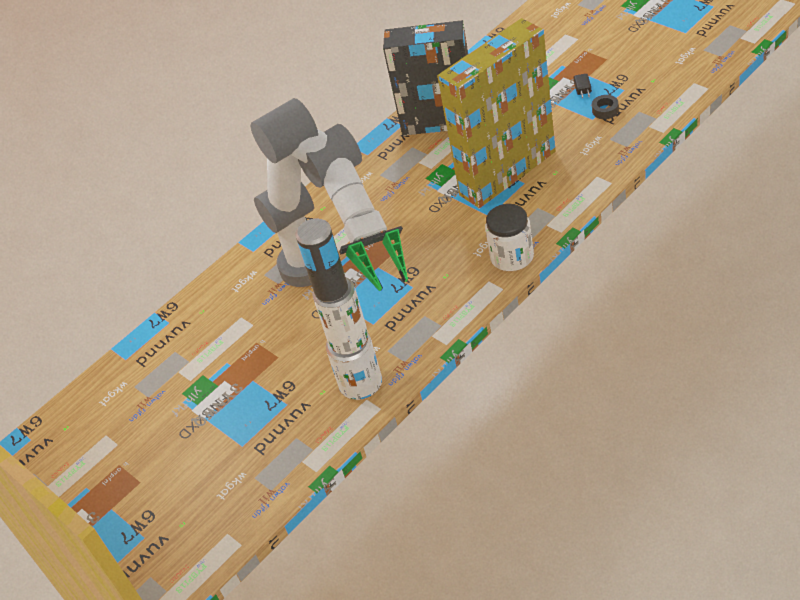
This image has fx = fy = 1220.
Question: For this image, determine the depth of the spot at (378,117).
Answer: Roughly 349 cm.

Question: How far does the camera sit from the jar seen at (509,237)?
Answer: Roughly 209 cm.

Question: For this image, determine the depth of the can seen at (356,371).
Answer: Roughly 196 cm.

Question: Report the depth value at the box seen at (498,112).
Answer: Roughly 216 cm.

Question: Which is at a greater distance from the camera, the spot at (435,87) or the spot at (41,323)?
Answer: The spot at (41,323).

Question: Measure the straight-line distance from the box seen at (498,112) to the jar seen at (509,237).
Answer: Roughly 24 cm.

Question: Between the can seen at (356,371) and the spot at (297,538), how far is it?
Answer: Roughly 77 cm.

